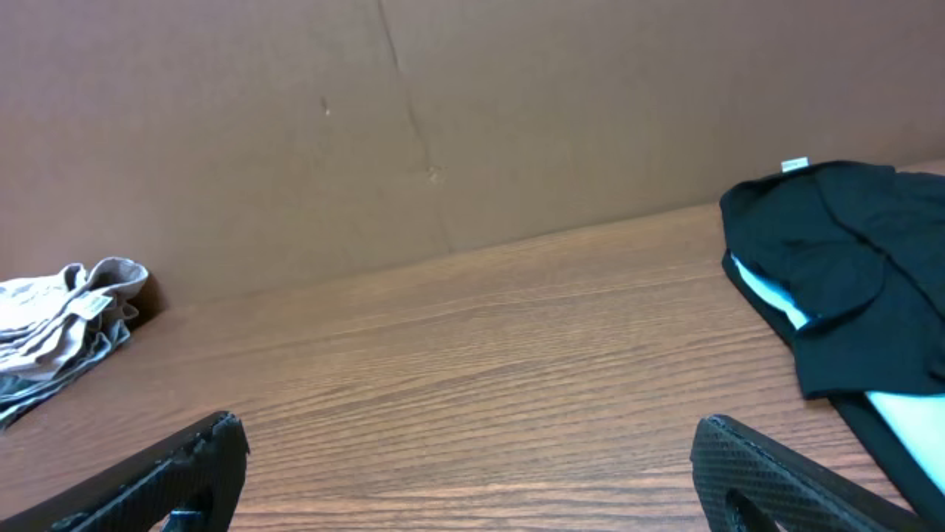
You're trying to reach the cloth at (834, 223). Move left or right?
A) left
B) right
B
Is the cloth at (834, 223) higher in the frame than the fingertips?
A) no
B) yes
B
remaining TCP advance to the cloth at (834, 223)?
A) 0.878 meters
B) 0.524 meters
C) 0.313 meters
C
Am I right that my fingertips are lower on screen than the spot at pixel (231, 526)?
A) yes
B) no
B
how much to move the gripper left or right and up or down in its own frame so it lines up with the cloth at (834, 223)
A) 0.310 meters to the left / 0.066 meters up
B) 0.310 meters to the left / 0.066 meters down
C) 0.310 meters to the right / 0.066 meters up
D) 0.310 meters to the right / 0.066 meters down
D
